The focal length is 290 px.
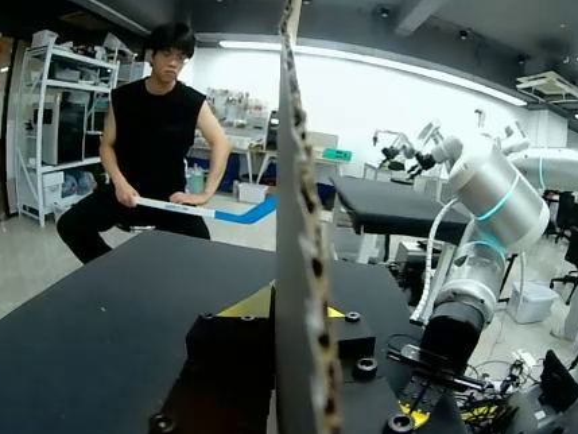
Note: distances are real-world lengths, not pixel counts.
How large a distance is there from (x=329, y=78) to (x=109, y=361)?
507.0 cm

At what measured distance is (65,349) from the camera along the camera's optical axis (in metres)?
0.272

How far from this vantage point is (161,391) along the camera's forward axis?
272 mm

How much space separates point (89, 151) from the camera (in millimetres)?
2756

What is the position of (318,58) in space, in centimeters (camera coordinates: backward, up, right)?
(-445.7, 278.1, 54.1)

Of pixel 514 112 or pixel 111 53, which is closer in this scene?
pixel 111 53

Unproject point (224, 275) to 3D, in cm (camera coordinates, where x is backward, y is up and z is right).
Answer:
(-58.2, -12.5, -13.5)

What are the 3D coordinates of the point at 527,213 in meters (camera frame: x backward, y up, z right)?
(-0.296, -0.007, 0.334)

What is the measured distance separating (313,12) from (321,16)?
0.155m

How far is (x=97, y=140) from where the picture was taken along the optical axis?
2.864 meters

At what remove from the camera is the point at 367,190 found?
1821mm

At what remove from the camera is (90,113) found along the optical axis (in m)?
2.863

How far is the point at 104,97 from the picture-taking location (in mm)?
2909

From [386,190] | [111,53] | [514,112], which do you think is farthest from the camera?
[514,112]

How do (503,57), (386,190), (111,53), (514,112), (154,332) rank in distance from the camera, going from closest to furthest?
1. (154,332)
2. (386,190)
3. (111,53)
4. (503,57)
5. (514,112)

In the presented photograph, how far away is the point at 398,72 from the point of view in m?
4.427

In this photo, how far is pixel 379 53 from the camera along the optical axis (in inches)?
155.05

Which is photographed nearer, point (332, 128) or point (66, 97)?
point (66, 97)

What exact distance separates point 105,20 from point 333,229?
438.2 centimetres

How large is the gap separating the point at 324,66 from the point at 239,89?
1.587 metres

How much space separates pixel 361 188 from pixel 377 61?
358.7 cm

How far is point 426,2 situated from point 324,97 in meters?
2.494
